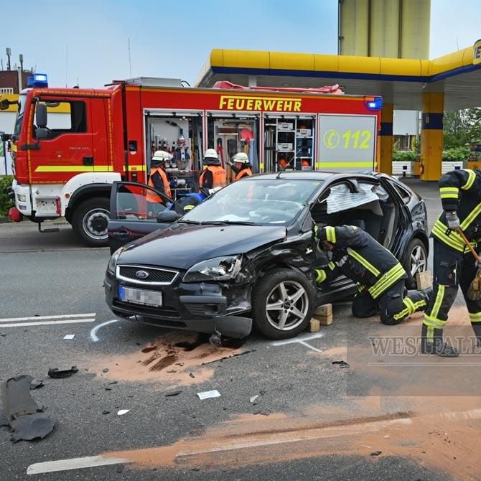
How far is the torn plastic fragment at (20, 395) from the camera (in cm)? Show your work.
Edges: (20, 374), (20, 416)
Real size ≈ 28.4 cm
Size in the image = 416 - 374 = 42 px
Focal length ≈ 630 px
Depth = focal length * real size / size in the image = 630 * 28.4 / 42 = 426.0 cm
